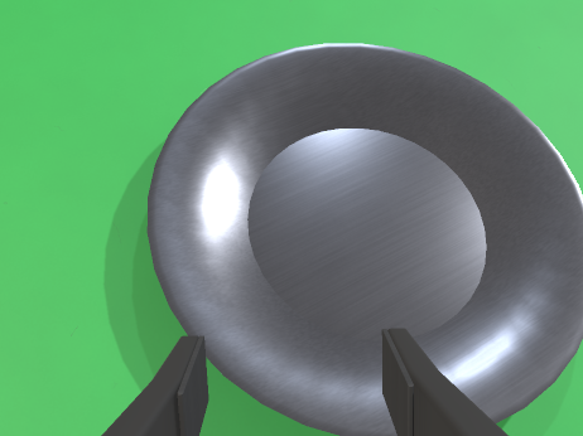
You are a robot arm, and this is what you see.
I'm aiming for the plate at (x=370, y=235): left or right from here?
right

Project the fingertip-to-plate vector onto the approach axis: how long is it? A rough figure will do.
8 centimetres

remaining gripper advance to point (x=32, y=130)? A rough figure will do.
10 centimetres

From the tips of the fingers, how far forward along the approach axis is point (x=297, y=308)? A rough figure will do.
6 centimetres

For alignment with point (x=32, y=130), how should the TCP move sideways and vertically in the tool frame? A rough figure will do.
11 centimetres left and 6 centimetres up

